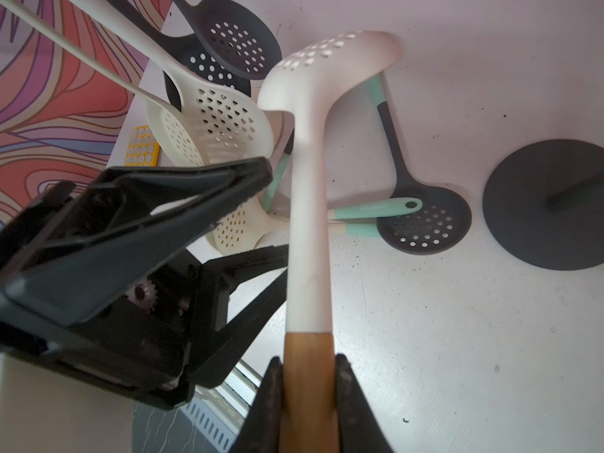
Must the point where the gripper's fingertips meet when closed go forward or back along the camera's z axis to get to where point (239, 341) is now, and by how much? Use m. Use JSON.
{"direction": "forward", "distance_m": 0.046}

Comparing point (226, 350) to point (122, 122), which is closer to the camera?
point (226, 350)

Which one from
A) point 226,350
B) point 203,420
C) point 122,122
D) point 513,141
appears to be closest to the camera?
point 226,350

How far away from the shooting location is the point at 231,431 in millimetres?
406

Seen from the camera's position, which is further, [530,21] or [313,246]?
[530,21]

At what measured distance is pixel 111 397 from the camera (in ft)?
0.35

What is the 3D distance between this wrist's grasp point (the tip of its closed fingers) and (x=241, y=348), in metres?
0.06

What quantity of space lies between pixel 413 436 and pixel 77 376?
36.7 cm

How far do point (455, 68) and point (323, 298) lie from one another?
1.312 ft

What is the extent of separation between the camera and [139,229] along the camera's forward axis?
0.09m

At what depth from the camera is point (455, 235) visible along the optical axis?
289 mm

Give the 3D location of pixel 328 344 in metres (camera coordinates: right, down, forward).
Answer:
(0.009, 0.039, 0.088)

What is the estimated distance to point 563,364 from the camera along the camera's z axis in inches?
10.70

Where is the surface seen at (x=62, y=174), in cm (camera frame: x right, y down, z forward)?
(-54.3, -11.0, 58.4)

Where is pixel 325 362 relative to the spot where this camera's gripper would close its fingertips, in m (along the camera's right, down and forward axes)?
(0.006, -0.008, -0.010)

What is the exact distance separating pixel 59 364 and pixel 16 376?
0.01m

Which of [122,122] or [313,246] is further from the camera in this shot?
[122,122]

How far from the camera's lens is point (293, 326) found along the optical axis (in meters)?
0.09

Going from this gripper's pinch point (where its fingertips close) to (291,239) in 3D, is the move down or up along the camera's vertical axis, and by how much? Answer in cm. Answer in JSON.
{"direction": "up", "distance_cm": 4.5}

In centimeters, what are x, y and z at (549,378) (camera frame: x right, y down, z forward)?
(27.3, 15.7, 27.4)

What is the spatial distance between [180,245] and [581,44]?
1.585 ft

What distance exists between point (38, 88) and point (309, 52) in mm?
634

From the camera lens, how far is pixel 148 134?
53.8cm

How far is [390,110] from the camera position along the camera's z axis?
37.5cm

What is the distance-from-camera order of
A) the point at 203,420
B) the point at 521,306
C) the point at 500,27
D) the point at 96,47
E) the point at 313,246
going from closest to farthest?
the point at 313,246 → the point at 521,306 → the point at 500,27 → the point at 203,420 → the point at 96,47

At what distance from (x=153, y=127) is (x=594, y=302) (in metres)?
0.55

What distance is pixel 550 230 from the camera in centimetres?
28.5
